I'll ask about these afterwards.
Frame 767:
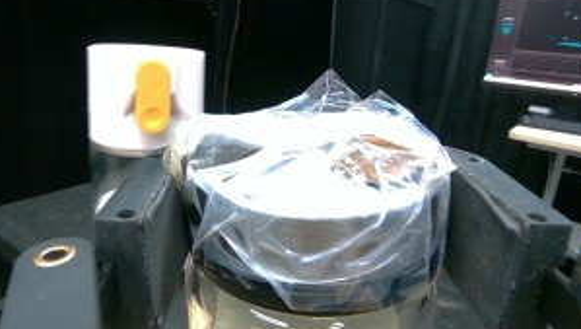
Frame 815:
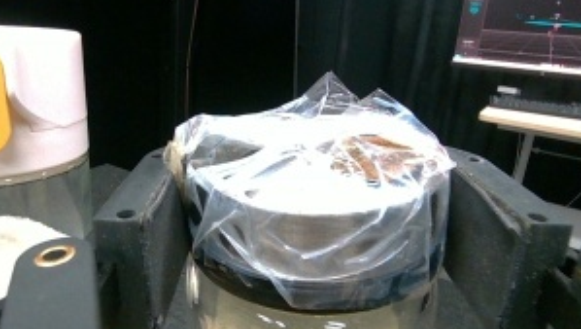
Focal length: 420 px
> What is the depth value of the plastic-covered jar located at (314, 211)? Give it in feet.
The camera is 0.2ft from the plastic-covered jar located at (314, 211).
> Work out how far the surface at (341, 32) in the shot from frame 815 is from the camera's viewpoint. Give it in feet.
It's 4.5ft away.
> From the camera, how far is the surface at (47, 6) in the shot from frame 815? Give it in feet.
The surface at (47, 6) in the shot from frame 815 sits about 3.3ft away.
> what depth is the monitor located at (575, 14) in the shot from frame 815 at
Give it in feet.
About 4.5ft from the camera.
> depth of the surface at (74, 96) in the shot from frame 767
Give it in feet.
The depth is 3.7ft.
